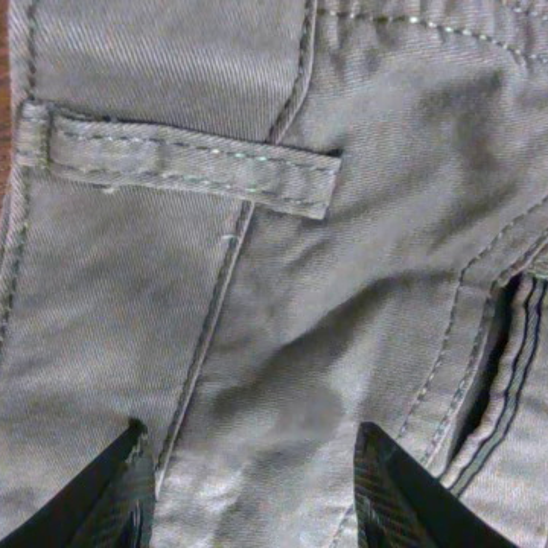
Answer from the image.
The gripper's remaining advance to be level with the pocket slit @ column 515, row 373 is 25 millimeters.
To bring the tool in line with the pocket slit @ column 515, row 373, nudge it right.
